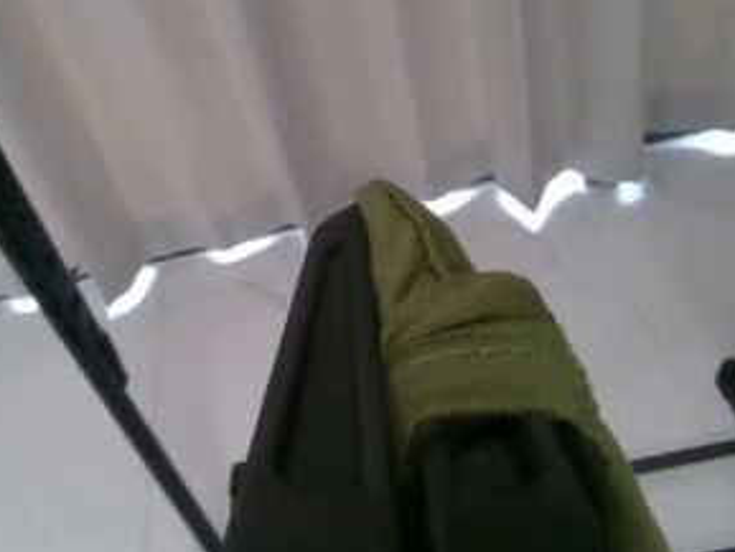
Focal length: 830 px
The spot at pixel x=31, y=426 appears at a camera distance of 1.4 m.
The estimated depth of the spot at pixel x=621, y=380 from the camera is 1.2 m.
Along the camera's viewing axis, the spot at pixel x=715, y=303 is 1.3 m out.
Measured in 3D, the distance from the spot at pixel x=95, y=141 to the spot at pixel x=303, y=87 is 0.4 m.
